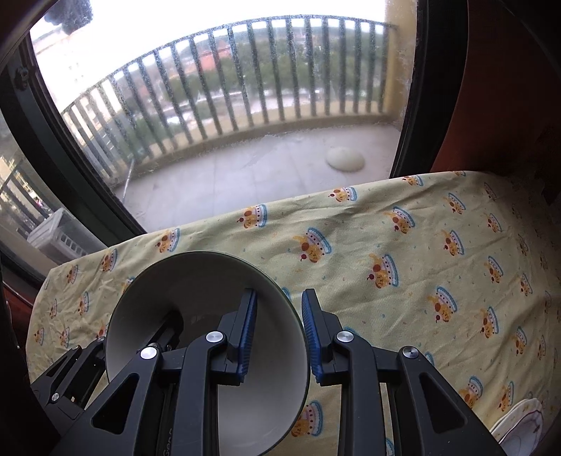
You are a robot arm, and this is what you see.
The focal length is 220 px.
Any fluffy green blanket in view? No.
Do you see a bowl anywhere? Yes.
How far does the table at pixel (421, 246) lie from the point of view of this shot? 218 mm, roughly.
